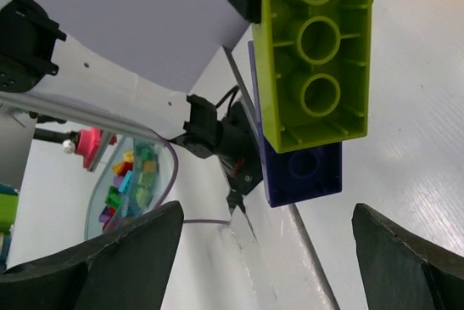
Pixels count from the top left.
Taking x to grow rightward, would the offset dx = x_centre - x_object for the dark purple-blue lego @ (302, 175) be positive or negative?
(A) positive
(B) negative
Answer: (B)
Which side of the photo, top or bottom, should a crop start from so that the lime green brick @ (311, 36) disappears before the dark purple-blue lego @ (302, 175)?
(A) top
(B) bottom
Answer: (A)
